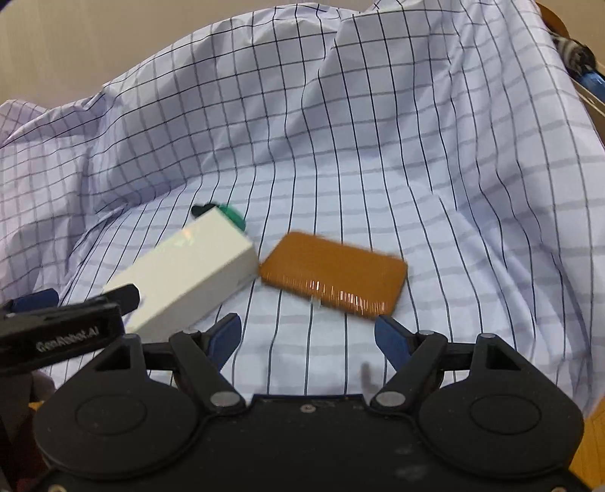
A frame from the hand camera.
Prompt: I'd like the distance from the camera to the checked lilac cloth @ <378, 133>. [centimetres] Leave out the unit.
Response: 37.5

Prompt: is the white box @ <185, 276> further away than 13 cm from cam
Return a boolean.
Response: True

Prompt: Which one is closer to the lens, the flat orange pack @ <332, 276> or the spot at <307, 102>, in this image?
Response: flat orange pack @ <332, 276>

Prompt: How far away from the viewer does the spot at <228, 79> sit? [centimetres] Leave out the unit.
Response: 35.6

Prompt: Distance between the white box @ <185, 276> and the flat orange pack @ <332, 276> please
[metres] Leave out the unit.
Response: 0.147

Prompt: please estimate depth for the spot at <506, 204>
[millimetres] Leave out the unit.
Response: 248

